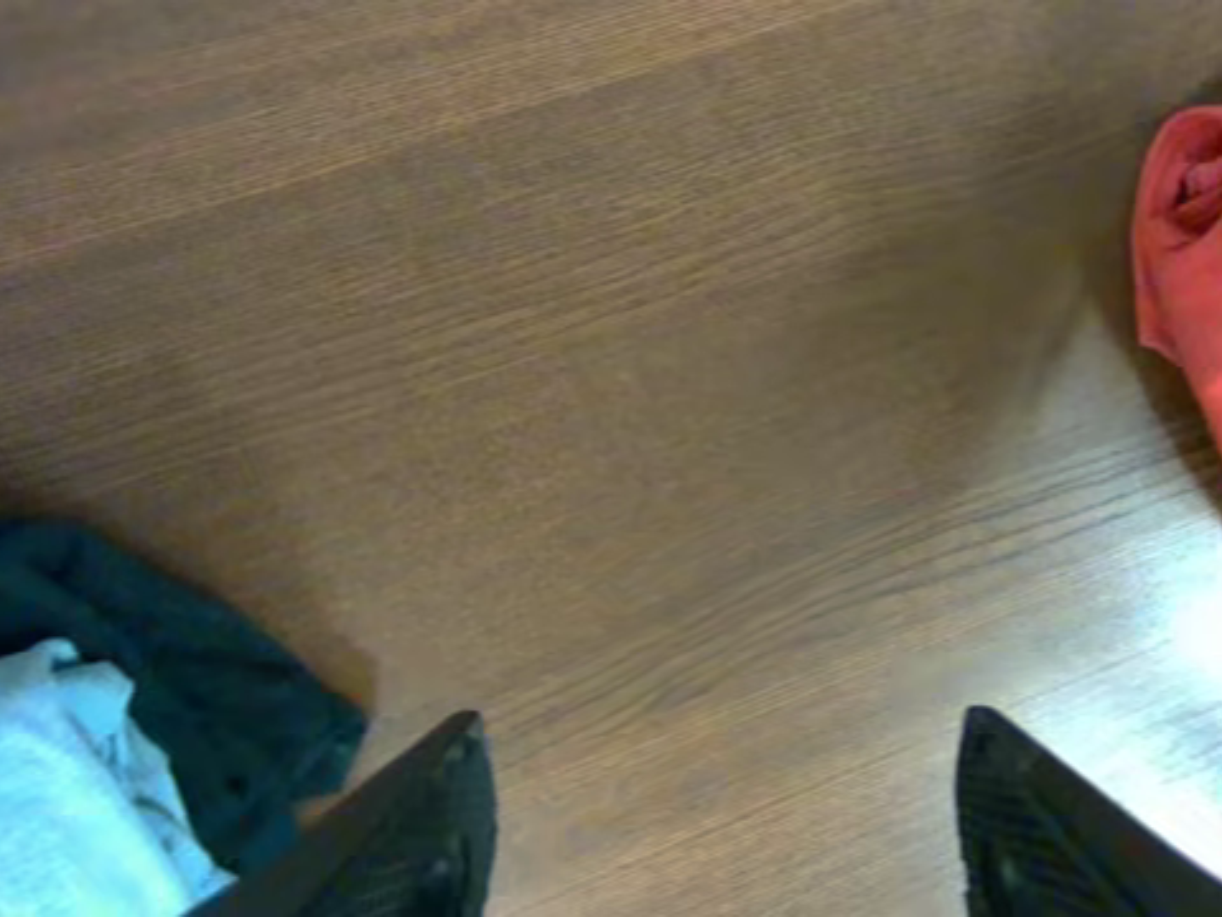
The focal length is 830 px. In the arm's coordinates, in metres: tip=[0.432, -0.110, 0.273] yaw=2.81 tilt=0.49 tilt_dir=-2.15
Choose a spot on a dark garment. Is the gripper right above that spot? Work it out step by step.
Dark garment: at (19, 582)
Spot straight below the gripper: (649, 546)
Error right in the picture ≈ -0.220 m
Error up in the picture ≈ -0.007 m
Picture right, in the arm's axes = (cos(yaw), sin(yaw)) = (cos(2.81), sin(2.81)) = (-0.946, 0.326)
Picture up, in the arm's axes = (-sin(yaw), cos(yaw)) = (-0.326, -0.946)
Move = error right × picture right + error up × picture up = -0.220 × (-0.946, 0.326) + (-0.007) × (-0.326, -0.946) = (0.210, -0.065) m
Goal = tip + move = (0.432, -0.110) + (0.210, -0.065) = (0.642, -0.175) m
Length of the move = √(0.210² + (-0.065)²) = 0.220 m
Lined up (within 0.02 m)? 0.220 ≥ 0.02, so no
